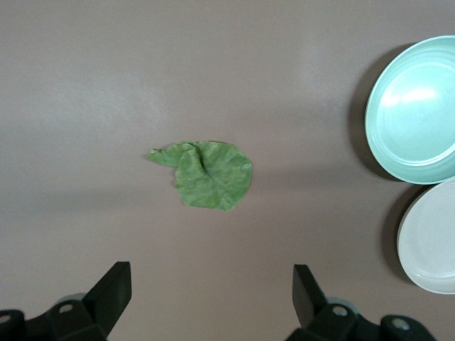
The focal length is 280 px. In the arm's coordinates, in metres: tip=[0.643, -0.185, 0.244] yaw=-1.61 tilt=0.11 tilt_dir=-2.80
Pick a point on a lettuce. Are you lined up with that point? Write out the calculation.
Lettuce: at (206, 173)
Where the gripper would land: (215, 184)
Error right in the picture ~ -0.012 m
Error up in the picture ~ 0.017 m
Picture right, in the arm's axes = (cos(yaw), sin(yaw)) = (cos(-1.61), sin(-1.61)) = (-0.039, -0.999)
Picture up, in the arm's axes = (-sin(yaw), cos(yaw)) = (0.999, -0.039)
Move = error right * picture right + error up * picture up = -0.012 * (-0.039, -0.999) + 0.017 * (0.999, -0.039) = (0.017, 0.011) m
Target = tip + move = (0.643, -0.185) + (0.017, 0.011) = (0.660, -0.174) m
Distance to move = sqrt(0.017**2 + 0.011**2) = 0.02025 m
Lined up (within 0.02 m)? 0.02025 >= 0.02, so no
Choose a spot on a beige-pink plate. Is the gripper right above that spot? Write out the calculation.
Beige-pink plate: at (434, 241)
Where the gripper would land: (215, 184)
Error right in the picture ~ 0.344 m
Error up in the picture ~ -0.105 m
Picture right, in the arm's axes = (cos(yaw), sin(yaw)) = (cos(-1.61), sin(-1.61)) = (-0.039, -0.999)
Picture up, in the arm's axes = (-sin(yaw), cos(yaw)) = (0.999, -0.039)
Move = error right * picture right + error up * picture up = 0.344 * (-0.039, -0.999) + (-0.105) * (0.999, -0.039) = (-0.118, -0.340) m
Target = tip + move = (0.643, -0.185) + (-0.118, -0.340) = (0.525, -0.525) m
Distance to move = sqrt((-0.118)**2 + (-0.340)**2) = 0.360 m
Lined up (within 0.02 m)? 0.360 >= 0.02, so no
